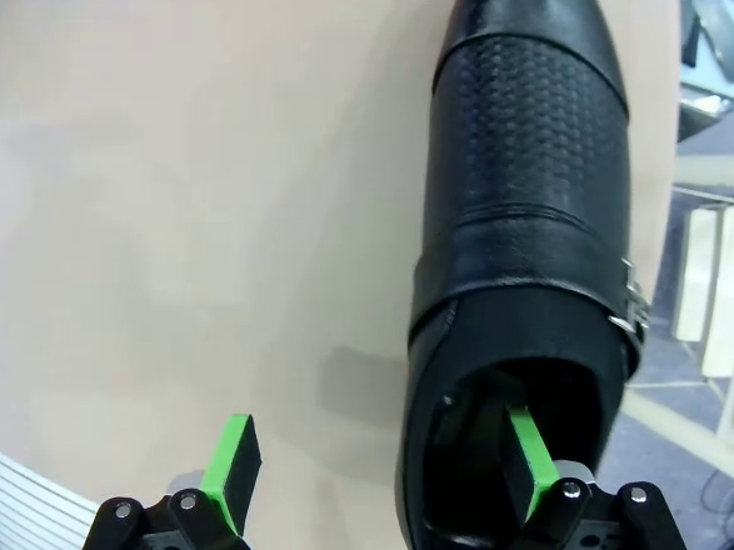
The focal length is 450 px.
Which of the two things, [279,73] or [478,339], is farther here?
[279,73]

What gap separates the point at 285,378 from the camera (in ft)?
0.726

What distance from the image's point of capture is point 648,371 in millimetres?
1070

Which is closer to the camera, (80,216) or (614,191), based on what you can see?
(614,191)

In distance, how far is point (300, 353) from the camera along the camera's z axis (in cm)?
21.8

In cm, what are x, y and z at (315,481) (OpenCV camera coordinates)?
(-2.8, 11.3, 23.0)

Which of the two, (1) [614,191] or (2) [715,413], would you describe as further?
(2) [715,413]

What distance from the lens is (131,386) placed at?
0.235 meters

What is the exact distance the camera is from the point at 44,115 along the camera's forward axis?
0.215 m

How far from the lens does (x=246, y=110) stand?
0.661 ft

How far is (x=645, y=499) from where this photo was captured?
0.276ft

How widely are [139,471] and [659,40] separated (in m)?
0.385

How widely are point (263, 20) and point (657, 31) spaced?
0.194 meters

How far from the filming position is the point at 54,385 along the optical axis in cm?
24.5

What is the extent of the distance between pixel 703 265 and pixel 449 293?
1.002m

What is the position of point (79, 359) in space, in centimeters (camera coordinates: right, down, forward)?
(-17.7, 5.0, 23.8)

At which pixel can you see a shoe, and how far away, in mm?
(528, 208), 125 mm

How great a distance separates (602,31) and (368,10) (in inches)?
4.11
